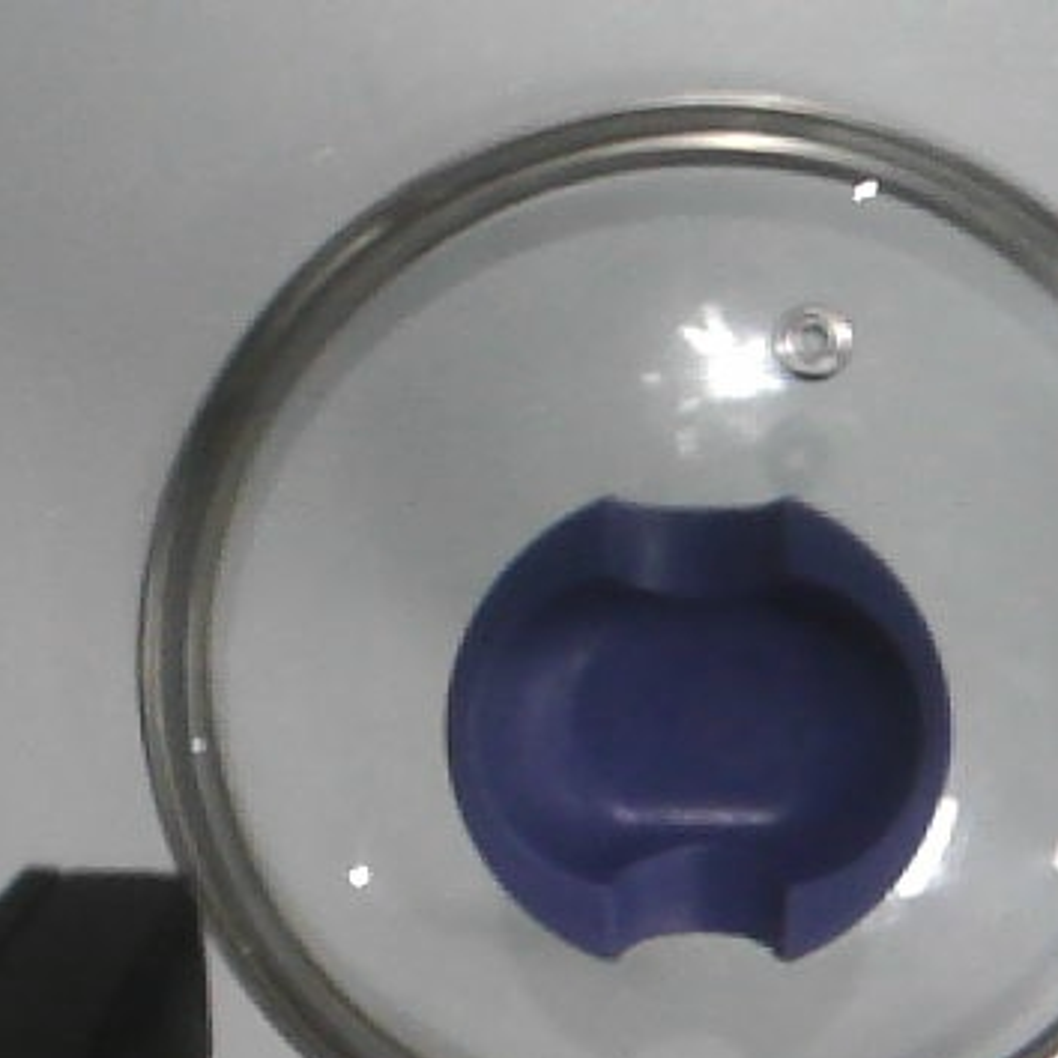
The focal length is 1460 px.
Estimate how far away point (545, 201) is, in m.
0.23
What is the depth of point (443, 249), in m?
0.23
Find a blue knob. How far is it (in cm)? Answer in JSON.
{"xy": [706, 724], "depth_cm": 18.6}
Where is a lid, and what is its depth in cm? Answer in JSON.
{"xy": [709, 656], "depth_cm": 18.6}
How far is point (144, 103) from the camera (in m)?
0.23
